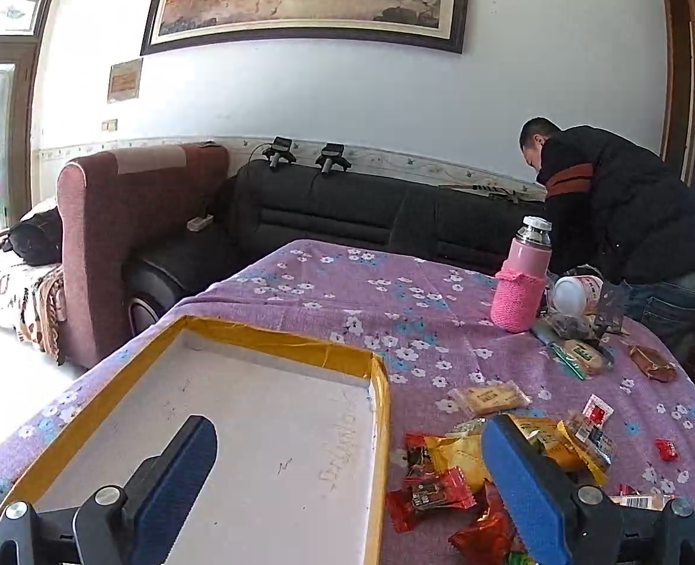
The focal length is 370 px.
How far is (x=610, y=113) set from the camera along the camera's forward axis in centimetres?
140.3

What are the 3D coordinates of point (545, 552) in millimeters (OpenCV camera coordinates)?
(44, 58, 55)

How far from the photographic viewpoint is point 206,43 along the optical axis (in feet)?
5.600

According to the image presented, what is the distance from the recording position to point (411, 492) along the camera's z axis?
9.44 inches

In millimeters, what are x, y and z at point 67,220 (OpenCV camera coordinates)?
(-1033, -259, 1052)

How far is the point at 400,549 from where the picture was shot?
0.205 metres

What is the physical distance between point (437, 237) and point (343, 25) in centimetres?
121.6

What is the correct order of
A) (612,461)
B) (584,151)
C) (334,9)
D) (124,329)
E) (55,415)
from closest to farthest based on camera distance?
(55,415), (612,461), (584,151), (124,329), (334,9)

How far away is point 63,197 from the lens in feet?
3.360

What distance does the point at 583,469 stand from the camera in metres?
0.269

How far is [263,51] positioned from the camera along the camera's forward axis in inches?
66.65

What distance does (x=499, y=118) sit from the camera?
5.202 feet

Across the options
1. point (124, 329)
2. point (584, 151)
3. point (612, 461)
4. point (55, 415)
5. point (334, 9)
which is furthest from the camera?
point (334, 9)

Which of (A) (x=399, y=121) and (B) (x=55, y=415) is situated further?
(A) (x=399, y=121)

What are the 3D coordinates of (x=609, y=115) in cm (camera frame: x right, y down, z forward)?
(136.3, -92.0, 140.8)

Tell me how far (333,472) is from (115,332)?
56.87 inches

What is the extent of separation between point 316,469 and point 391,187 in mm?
1527

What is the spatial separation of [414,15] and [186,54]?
1.328m

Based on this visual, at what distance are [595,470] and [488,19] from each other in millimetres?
1976

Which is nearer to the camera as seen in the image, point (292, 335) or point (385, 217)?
point (292, 335)

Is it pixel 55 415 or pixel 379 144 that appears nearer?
pixel 55 415

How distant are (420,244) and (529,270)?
106.1 centimetres

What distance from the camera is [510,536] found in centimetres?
18.9
